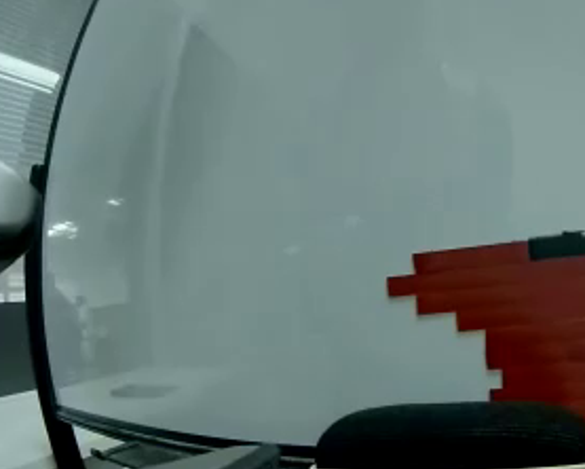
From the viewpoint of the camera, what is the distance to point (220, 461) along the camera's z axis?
0.07 metres

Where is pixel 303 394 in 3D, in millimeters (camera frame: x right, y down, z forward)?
(1, 79, 154)

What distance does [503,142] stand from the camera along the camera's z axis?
11.8 centimetres

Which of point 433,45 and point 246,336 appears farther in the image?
point 246,336

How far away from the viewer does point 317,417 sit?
0.15 m

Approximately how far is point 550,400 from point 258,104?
0.22 meters

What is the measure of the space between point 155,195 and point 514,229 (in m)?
0.23

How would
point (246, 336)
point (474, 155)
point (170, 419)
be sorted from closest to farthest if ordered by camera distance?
point (474, 155), point (246, 336), point (170, 419)

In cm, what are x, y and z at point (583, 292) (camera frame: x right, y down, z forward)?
(11.1, 1.8, 8.8)

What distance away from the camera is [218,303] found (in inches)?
7.66

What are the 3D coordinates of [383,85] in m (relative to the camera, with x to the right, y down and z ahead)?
(0.040, -0.076, 0.157)

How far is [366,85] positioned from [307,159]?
0.05 metres

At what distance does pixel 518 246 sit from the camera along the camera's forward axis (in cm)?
10.7

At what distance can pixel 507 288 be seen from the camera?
10.6 cm

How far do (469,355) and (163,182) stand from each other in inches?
8.84

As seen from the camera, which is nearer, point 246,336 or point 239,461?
point 239,461

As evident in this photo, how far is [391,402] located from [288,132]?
0.15 m

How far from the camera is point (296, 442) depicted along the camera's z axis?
15.2 cm

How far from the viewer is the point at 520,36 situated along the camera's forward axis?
4.79 inches

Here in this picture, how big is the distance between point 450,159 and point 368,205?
43 millimetres

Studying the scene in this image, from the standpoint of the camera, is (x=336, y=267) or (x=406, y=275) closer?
(x=406, y=275)

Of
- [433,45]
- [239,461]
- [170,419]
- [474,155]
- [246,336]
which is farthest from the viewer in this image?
[170,419]

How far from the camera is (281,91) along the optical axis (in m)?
0.19
